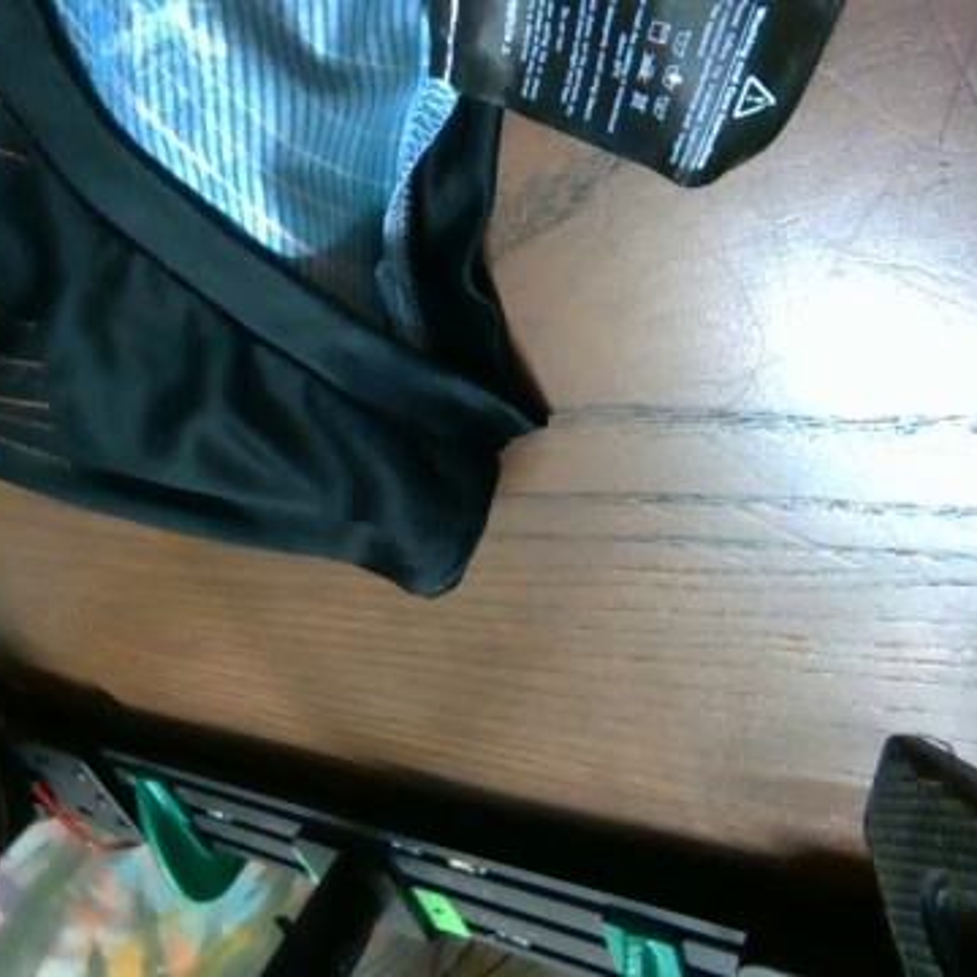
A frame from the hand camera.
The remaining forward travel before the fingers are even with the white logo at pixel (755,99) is sixty-six millimetres.
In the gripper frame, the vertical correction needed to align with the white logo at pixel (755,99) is sixty-nine millimetres up.
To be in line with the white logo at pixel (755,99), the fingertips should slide forty-six millimetres to the right.
